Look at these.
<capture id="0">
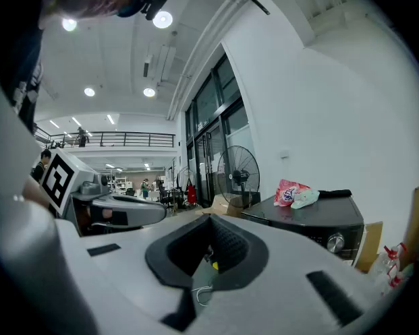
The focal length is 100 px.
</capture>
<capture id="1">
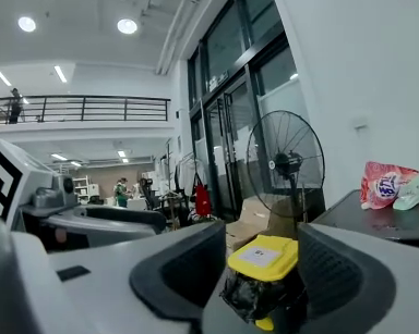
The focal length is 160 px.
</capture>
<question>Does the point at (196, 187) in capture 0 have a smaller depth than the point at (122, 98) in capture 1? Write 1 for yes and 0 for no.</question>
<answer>1</answer>
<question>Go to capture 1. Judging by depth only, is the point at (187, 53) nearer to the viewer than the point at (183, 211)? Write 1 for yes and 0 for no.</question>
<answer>0</answer>
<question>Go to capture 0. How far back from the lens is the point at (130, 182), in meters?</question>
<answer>4.4 m</answer>
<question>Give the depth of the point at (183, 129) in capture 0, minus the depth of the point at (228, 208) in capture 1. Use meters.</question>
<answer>1.6 m</answer>
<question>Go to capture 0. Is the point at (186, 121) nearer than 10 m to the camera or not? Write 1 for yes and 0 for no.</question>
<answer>1</answer>
